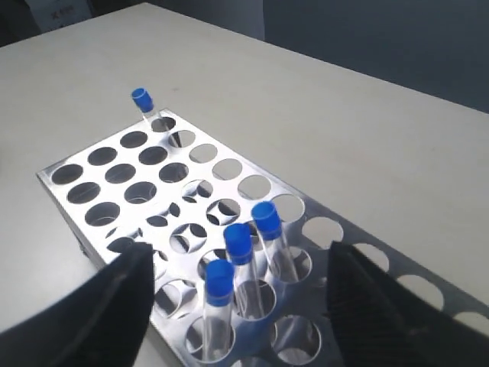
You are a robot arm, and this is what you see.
Operator: Locate a corner tube with one point. Answer none if you can't see it.
Robot: (141, 101)
